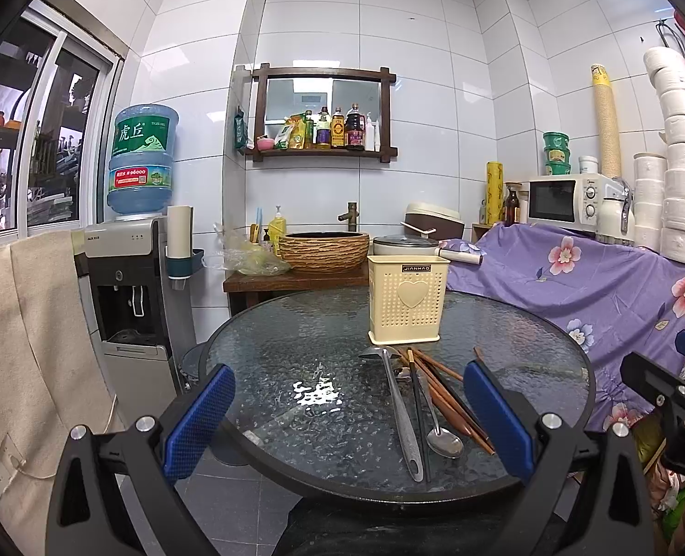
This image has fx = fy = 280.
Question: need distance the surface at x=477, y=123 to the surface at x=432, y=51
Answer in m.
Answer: 0.56

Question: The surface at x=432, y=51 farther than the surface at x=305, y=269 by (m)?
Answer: 0.20

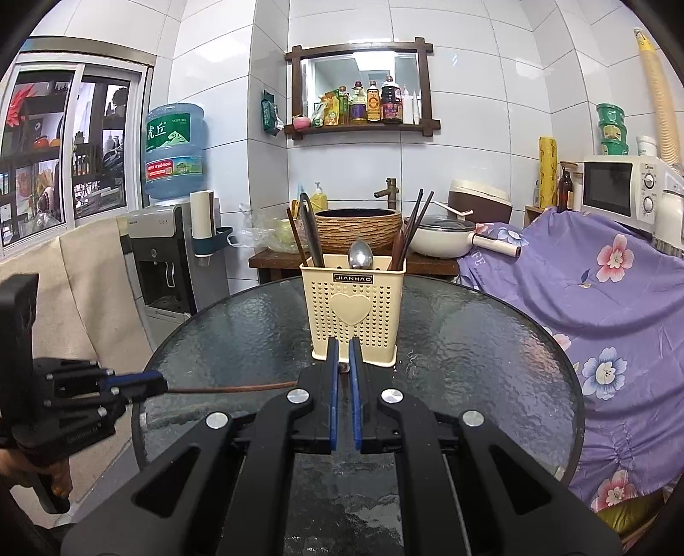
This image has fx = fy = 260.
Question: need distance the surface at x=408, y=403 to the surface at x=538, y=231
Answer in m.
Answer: 1.20

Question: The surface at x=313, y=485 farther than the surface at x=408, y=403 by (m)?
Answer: 0.13

